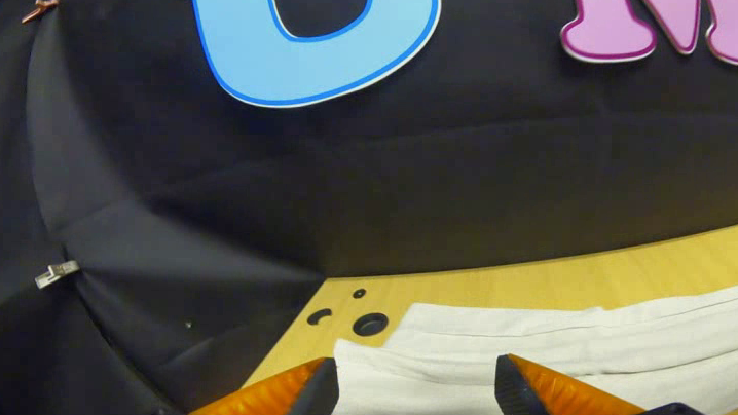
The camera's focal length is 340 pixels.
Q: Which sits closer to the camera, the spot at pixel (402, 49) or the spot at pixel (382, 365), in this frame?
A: the spot at pixel (402, 49)
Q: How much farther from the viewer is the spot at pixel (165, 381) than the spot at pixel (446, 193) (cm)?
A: 10.3 cm
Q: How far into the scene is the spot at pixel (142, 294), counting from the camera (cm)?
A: 50.5 cm
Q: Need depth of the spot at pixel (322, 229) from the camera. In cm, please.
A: 48.2 cm
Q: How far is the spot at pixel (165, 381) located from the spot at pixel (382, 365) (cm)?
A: 50.8 cm
